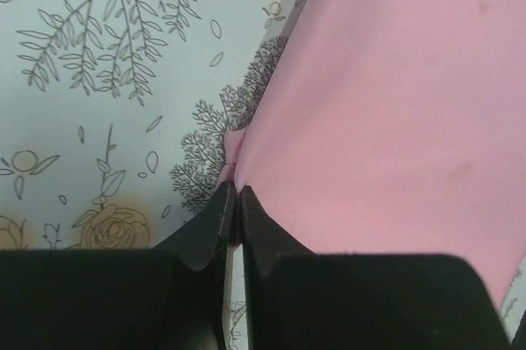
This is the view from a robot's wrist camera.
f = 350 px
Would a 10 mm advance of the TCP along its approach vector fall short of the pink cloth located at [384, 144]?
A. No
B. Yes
B
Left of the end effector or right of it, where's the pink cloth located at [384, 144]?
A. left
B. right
B
